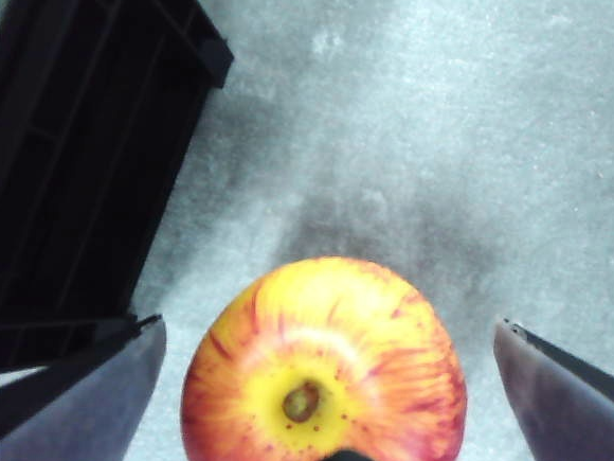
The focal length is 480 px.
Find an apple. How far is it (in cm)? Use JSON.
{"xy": [324, 378], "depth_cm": 10.5}
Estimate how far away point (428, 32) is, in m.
0.18
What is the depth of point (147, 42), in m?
0.14
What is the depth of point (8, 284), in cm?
12.0
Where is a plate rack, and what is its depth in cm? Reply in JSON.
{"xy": [84, 163], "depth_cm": 13.2}
